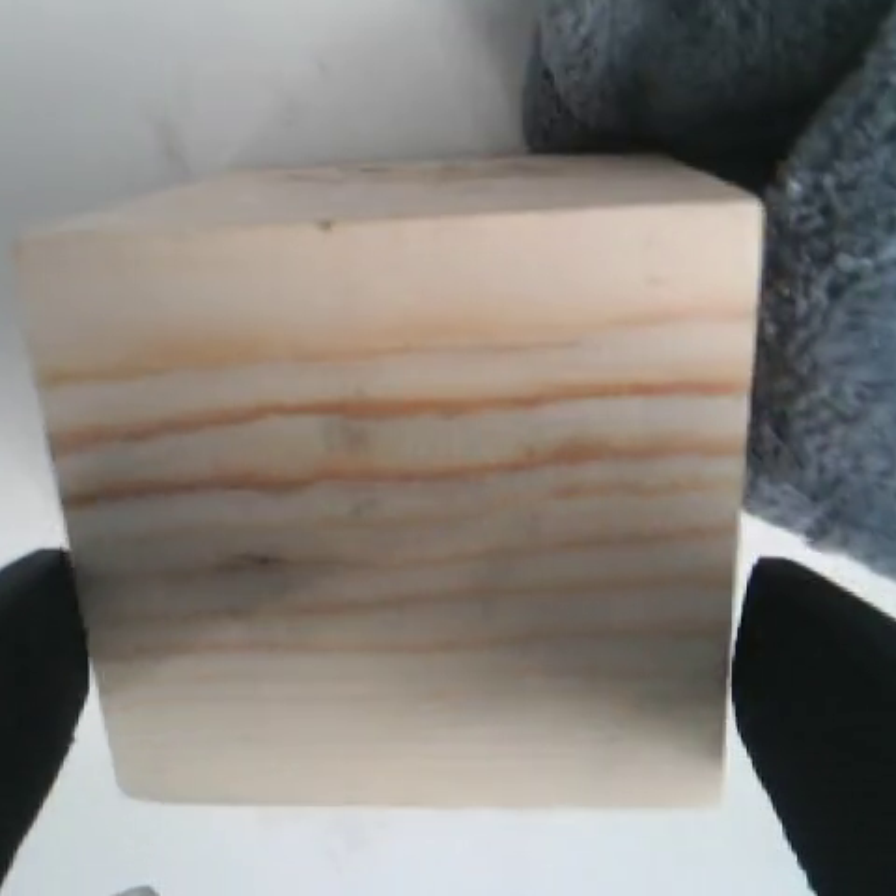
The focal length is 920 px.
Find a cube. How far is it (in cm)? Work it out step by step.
Pixel: (404, 467)
Endpoints: (58, 483), (742, 483)
Size in pixels = 742 - 58 = 684 px
Actual size ≈ 7.7 cm
Distance = focal length · actual size / size in pixels = 920 · 7.7 / 684 = 10.4 cm
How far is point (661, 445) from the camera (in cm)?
9.9
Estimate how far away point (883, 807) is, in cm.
8.9
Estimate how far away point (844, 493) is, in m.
0.119
